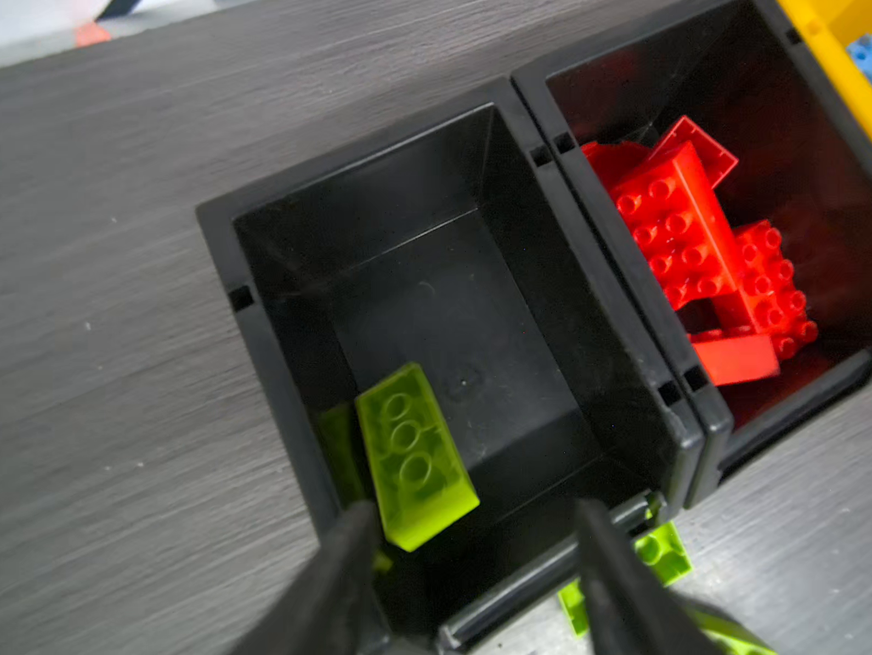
How far do the arm's fingertips sit from the black bin located at (420,248)? Round it.
14 centimeters

distance from camera to the lime green lego located at (657,547)? Round it.
17 centimeters

Where's the lime green lego located at (657,547) relative to the claw, left or right?
right

What vertical jog, in the tool frame, puts the fingertips in line with the lime green lego located at (657,547)? Round it.
8 centimeters down

